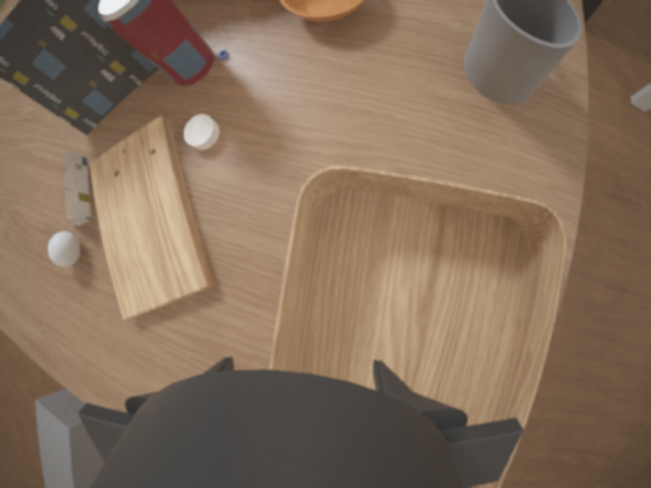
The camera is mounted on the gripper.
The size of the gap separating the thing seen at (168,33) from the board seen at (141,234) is 39 millimeters.
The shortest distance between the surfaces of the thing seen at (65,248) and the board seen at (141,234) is 43 millimeters.
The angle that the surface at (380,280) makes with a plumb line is 90°.
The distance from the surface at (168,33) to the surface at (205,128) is 97 millimeters.
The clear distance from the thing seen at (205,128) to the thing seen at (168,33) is 45 millimeters.
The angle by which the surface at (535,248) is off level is 90°.
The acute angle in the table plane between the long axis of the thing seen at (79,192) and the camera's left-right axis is 75°.
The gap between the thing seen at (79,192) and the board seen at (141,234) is 20 millimeters.
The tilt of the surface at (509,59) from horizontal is 90°.
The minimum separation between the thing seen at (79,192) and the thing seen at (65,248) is 10 millimeters.
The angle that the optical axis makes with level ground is 81°.
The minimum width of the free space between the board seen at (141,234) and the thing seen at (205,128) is 19 millimeters.
